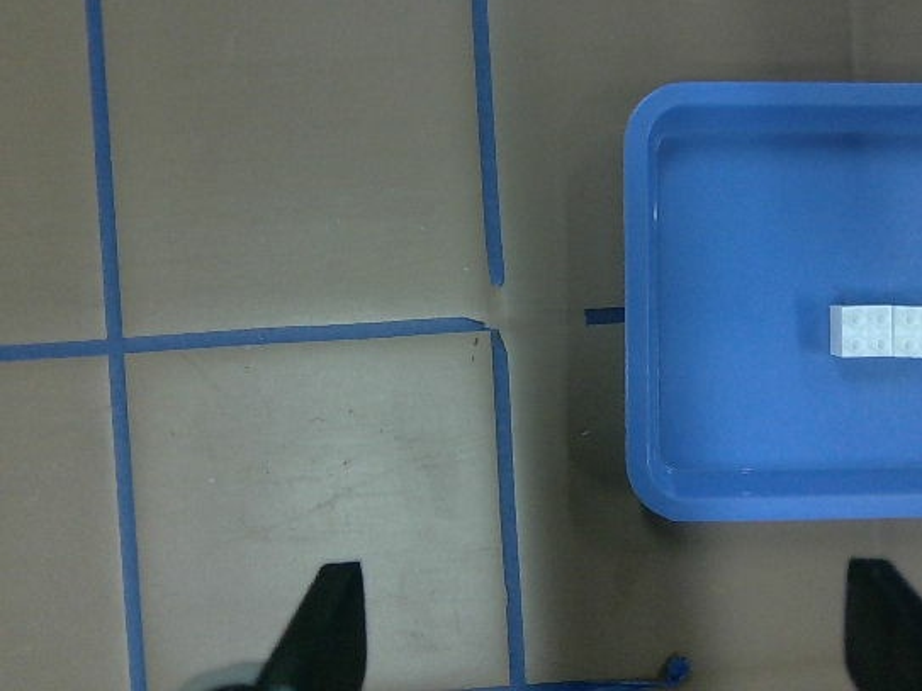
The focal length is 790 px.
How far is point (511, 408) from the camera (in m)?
0.50
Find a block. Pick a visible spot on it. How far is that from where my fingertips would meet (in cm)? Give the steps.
Where the fingertips would meet: pixel (608, 569), depth ≈ 16.0 cm
Block: pixel (861, 330), depth ≈ 49.0 cm
Ahead = object depth - fingertip depth = 49.0 - 16.0 = 33.0 cm
Right of the fingertips ≈ 18.3 cm
Down from the fingertips ≈ -3.0 cm
Distance = sqrt(ahead^2 + right^2 + down^2) = sqrt(33.0^2 + 18.3^2 + (-3.0)^2) = 37.9 cm
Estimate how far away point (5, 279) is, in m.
0.49
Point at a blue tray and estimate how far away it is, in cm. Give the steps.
Location: (787, 199)
Edge pixels: (855, 84), (855, 516)
Size in the image = 516 - 84 = 432 px
Real size ≈ 26.4 cm
Depth = focal length * real size / size in the image = 790 * 26.4 / 432 = 48.3 cm
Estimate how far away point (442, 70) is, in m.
0.50
